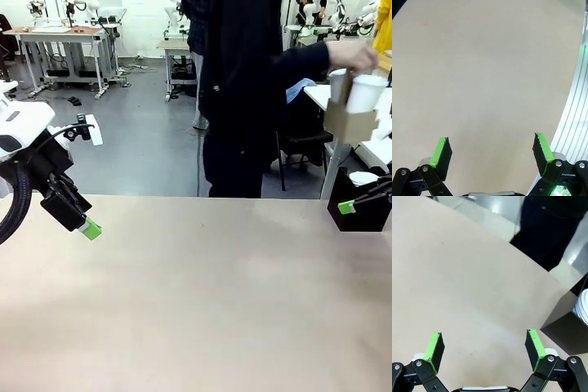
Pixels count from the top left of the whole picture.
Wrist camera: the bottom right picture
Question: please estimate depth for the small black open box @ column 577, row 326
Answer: 0.220 metres or so.

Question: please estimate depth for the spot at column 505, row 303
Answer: 0.358 metres or so.

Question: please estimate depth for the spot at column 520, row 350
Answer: 0.315 metres or so.

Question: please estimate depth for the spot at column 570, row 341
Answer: 0.269 metres or so.

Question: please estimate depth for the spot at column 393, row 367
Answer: 0.082 metres or so.

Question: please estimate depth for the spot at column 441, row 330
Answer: 0.323 metres or so.

